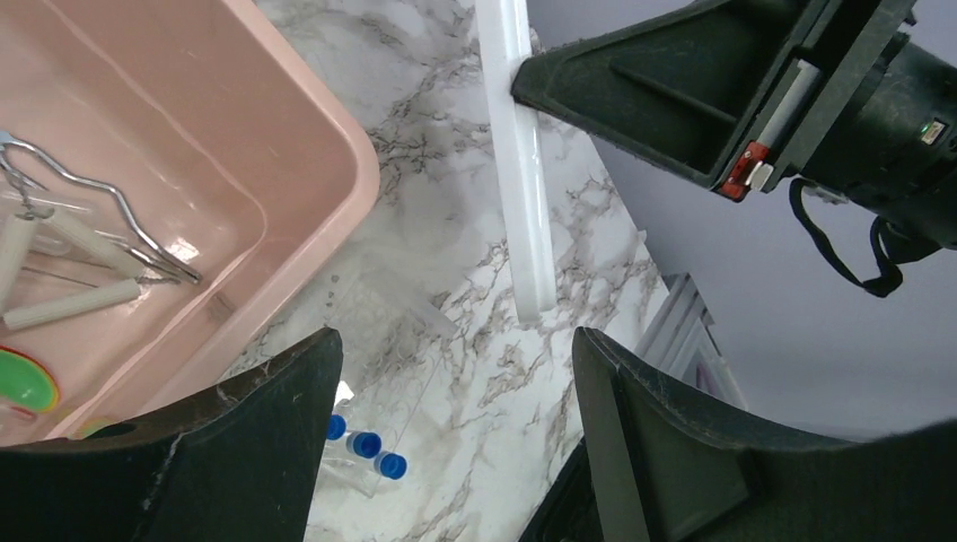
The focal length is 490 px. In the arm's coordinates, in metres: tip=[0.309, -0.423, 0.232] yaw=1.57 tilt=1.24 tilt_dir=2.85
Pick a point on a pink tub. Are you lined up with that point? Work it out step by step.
Pink tub: at (160, 90)
Spot straight below the gripper: (255, 376)
Offset right in the picture ≈ -0.079 m
Offset up in the picture ≈ 0.137 m
Picture right, in the arm's axes = (cos(yaw), sin(yaw)) = (cos(1.57), sin(1.57)) = (0.001, 1.000)
Picture up, in the arm's axes = (-sin(yaw), cos(yaw)) = (-1.000, 0.001)
Move = offset right × picture right + offset up × picture up = -0.079 × (0.001, 1.000) + 0.137 × (-1.000, 0.001) = (-0.137, -0.079) m
Target = tip + move = (0.309, -0.423) + (-0.137, -0.079) = (0.172, -0.502) m
Length of the move = √((-0.137)² + (-0.079)²) = 0.158 m
Lined up (within 0.02 m)? 0.158 ≥ 0.02, so no
